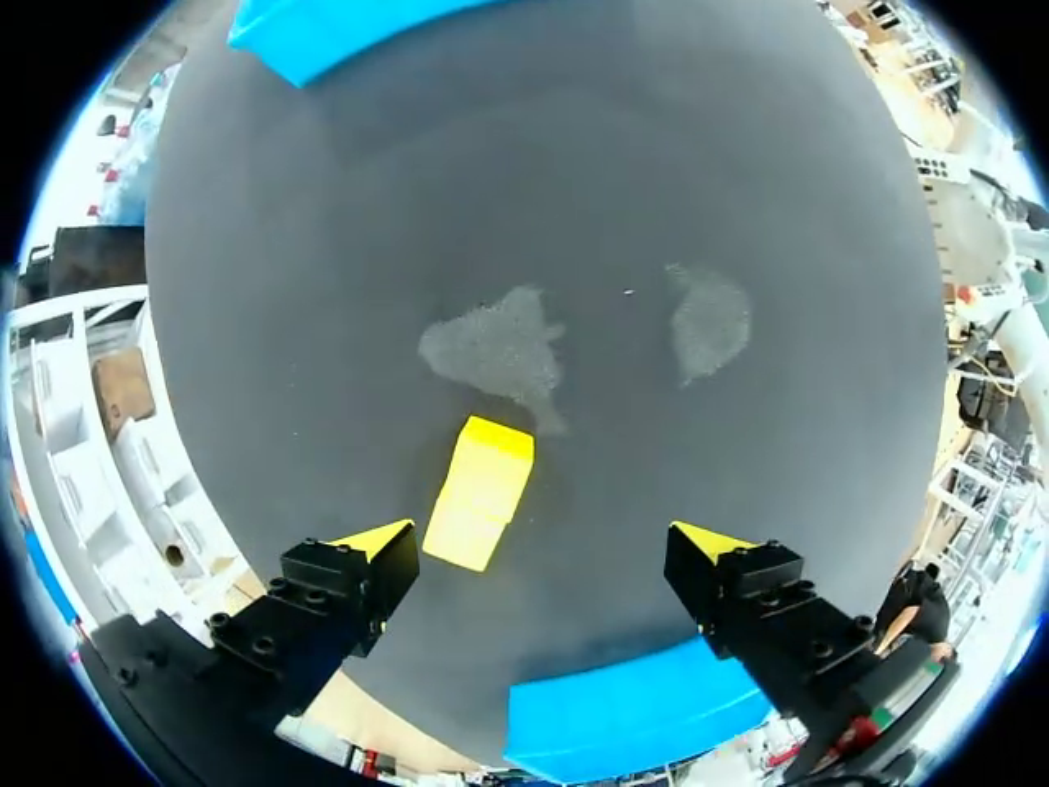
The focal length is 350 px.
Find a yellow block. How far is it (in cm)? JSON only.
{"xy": [494, 458], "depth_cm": 13.1}
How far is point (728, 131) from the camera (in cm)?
12.3
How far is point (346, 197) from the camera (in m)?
0.127
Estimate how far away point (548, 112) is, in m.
0.122
